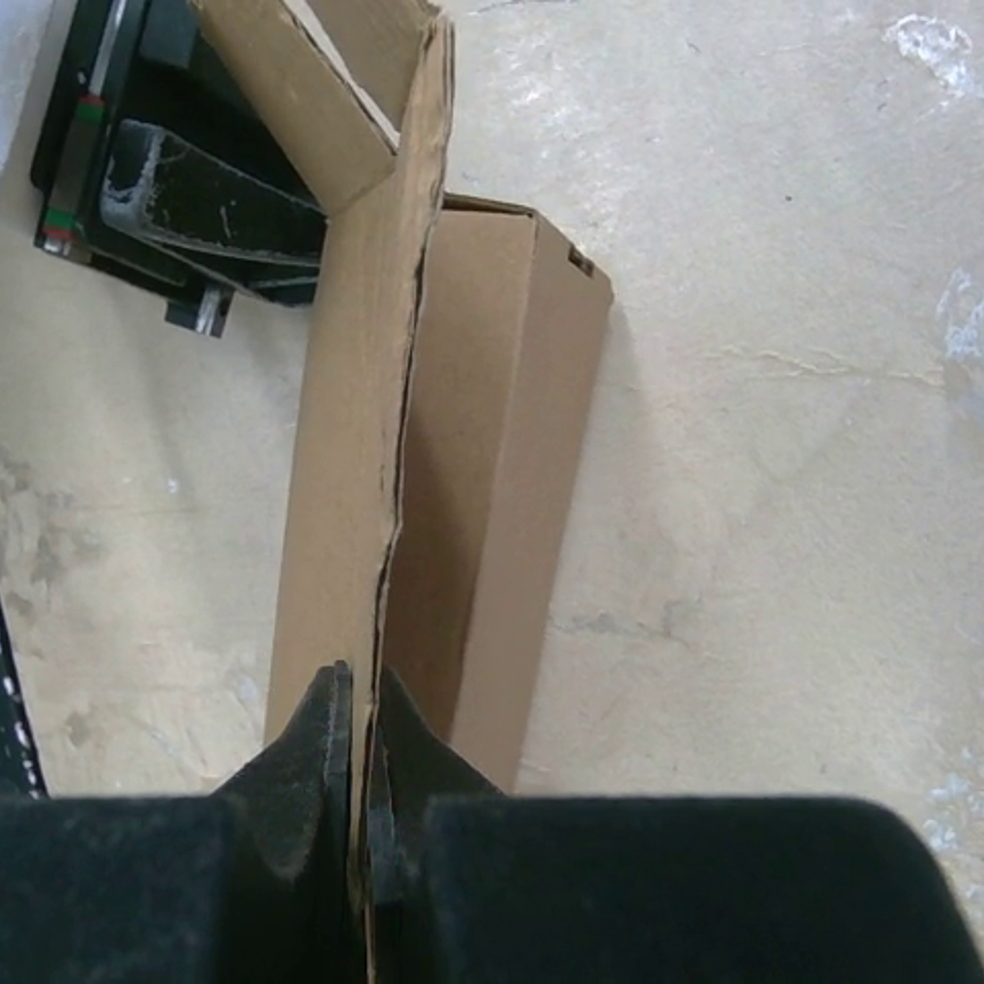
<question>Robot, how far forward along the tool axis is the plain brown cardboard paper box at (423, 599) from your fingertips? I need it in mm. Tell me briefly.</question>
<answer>48 mm more.</answer>
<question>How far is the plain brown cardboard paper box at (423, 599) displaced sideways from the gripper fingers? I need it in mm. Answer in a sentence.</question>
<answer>That's 15 mm to the right.</answer>
